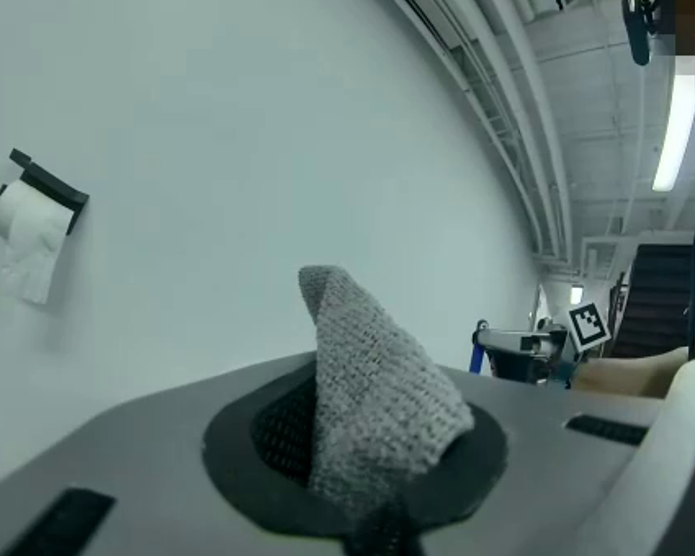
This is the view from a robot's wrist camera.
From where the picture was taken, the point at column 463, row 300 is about 59.6in away.
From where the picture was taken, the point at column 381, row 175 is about 35.7in away.
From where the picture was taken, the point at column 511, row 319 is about 94.1in away.
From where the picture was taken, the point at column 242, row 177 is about 22.5in away.
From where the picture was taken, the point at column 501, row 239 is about 73.5in away.
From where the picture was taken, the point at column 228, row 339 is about 24.3in away.
